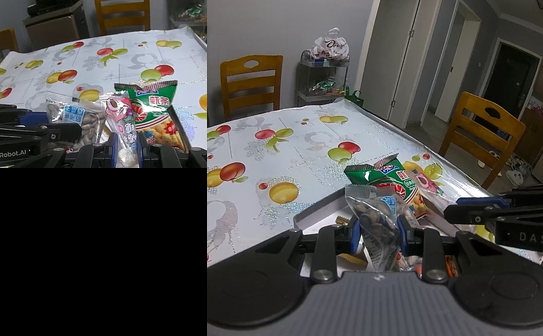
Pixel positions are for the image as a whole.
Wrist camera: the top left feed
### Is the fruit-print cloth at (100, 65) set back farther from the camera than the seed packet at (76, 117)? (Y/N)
Y

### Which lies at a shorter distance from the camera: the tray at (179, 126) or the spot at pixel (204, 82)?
the tray at (179, 126)

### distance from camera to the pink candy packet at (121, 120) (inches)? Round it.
6 in

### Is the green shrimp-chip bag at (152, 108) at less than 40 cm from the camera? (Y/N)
Y

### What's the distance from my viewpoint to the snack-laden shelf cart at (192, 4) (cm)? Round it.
122 cm

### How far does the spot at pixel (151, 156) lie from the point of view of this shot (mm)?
94 mm

